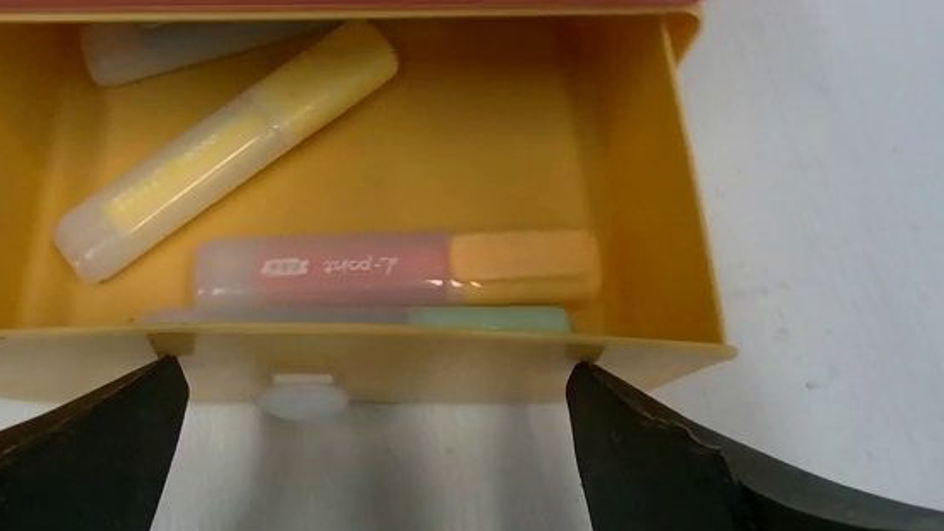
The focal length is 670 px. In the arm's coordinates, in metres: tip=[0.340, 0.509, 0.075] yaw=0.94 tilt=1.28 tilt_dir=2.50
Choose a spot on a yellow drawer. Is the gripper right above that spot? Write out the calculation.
Yellow drawer: at (516, 124)
Where the gripper would land: (374, 379)
Offset right in the picture ~ 0.045 m
Offset up in the picture ~ 0.098 m
Picture right, in the arm's axes = (cos(yaw), sin(yaw)) = (cos(0.94), sin(0.94)) = (0.590, 0.808)
Picture up, in the arm's axes = (-sin(yaw), cos(yaw)) = (-0.808, 0.590)
Move = offset right * picture right + offset up * picture up = 0.045 * (0.590, 0.808) + 0.098 * (-0.808, 0.590) = (-0.053, 0.094) m
Target = tip + move = (0.340, 0.509) + (-0.053, 0.094) = (0.287, 0.603) m
Length of the move = sqrt((-0.053)**2 + 0.094**2) = 0.108 m
Lined up (within 0.02 m)? 0.108 >= 0.02, so no
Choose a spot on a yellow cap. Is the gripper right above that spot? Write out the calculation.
Yellow cap: at (331, 75)
Where the gripper would land: (374, 379)
Offset right in the picture ~ -0.016 m
Offset up in the picture ~ 0.102 m
Picture right, in the arm's axes = (cos(yaw), sin(yaw)) = (cos(0.94), sin(0.94)) = (0.590, 0.808)
Picture up, in the arm's axes = (-sin(yaw), cos(yaw)) = (-0.808, 0.590)
Move = offset right * picture right + offset up * picture up = -0.016 * (0.590, 0.808) + 0.102 * (-0.808, 0.590) = (-0.092, 0.047) m
Target = tip + move = (0.340, 0.509) + (-0.092, 0.047) = (0.248, 0.556) m
Length of the move = sqrt((-0.092)**2 + 0.047**2) = 0.103 m
Lined up (within 0.02 m)? 0.103 >= 0.02, so no
